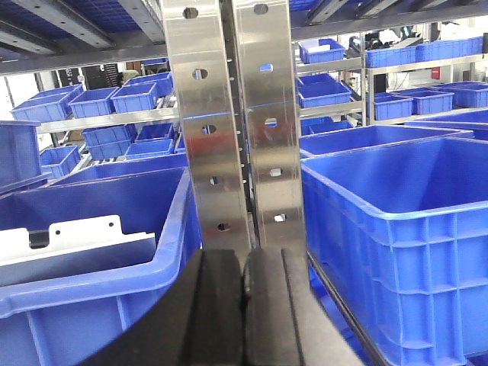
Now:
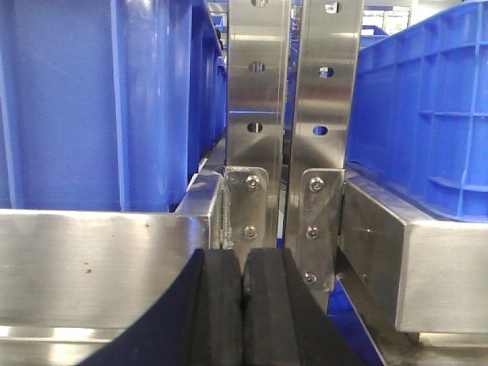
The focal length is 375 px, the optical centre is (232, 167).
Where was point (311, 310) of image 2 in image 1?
on the gripper
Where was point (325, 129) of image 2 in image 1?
hidden
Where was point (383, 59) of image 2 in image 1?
[331, 201]
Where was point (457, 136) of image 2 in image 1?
[391, 304]
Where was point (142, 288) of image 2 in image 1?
out of view
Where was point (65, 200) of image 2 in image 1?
out of view
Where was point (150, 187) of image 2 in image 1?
out of view
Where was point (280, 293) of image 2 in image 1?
on the gripper
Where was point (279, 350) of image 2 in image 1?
on the gripper
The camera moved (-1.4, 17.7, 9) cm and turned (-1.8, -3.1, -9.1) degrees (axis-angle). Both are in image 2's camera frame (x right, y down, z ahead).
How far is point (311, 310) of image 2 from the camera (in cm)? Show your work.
In image 1: it moves with the camera, so can't triangulate
Estimated depth ≈ 8.3 cm
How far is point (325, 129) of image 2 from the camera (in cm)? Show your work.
In image 1: hidden, so can't triangulate
Estimated depth ≈ 33.4 cm
